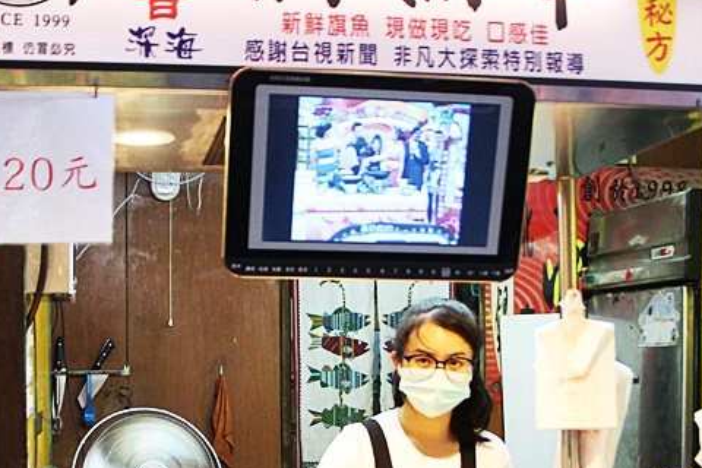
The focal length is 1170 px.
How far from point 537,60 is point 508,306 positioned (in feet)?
14.4

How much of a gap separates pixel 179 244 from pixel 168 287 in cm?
26

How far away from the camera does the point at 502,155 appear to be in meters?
2.46

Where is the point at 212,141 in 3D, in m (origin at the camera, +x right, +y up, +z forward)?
(-0.35, 0.23, 2.95)

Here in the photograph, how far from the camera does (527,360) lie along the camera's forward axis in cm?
609

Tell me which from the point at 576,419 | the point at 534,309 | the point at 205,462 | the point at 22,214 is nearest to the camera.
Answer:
the point at 22,214

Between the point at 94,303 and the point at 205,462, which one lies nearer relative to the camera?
the point at 205,462

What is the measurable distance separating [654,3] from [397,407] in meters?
1.62

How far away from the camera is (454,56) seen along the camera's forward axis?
2374 millimetres

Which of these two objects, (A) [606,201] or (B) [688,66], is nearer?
(B) [688,66]

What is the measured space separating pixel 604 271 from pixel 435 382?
118 inches

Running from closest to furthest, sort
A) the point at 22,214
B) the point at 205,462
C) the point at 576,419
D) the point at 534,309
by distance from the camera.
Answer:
the point at 22,214
the point at 576,419
the point at 205,462
the point at 534,309

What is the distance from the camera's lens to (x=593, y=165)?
3.18 metres

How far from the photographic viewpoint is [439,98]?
238 centimetres

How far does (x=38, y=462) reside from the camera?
13.1 feet

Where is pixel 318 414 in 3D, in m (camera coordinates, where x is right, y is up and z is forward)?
(-0.20, -1.07, 6.87)

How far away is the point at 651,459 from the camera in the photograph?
5437mm

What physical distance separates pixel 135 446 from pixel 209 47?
9.98 ft

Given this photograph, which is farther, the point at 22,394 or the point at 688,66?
the point at 22,394

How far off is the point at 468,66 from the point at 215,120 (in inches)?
24.2

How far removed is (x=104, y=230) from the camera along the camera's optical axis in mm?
2193

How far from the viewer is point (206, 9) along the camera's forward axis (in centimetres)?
226

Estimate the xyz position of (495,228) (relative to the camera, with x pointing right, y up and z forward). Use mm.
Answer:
(303, 9, 2493)
